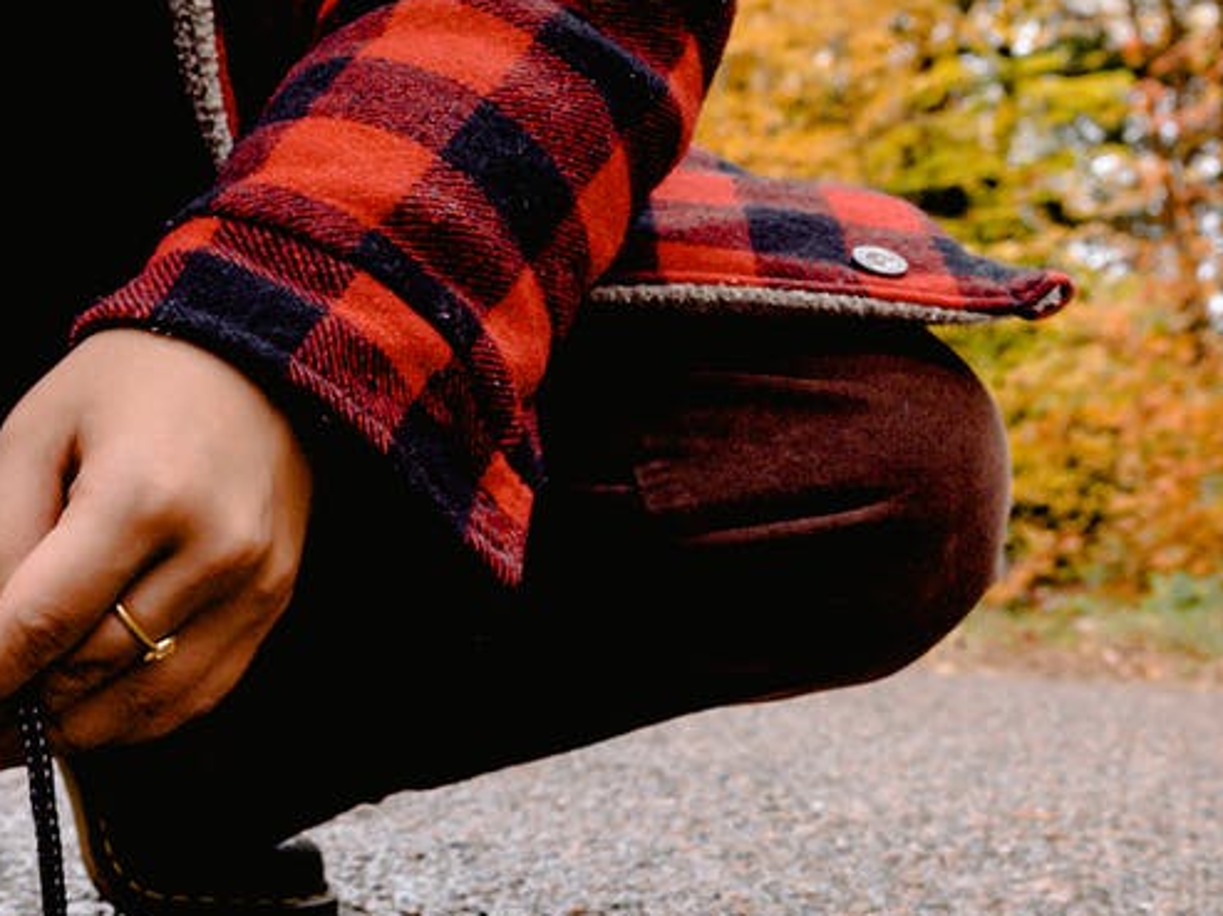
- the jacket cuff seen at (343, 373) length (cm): 12.7
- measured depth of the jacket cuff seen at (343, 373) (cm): 53.1
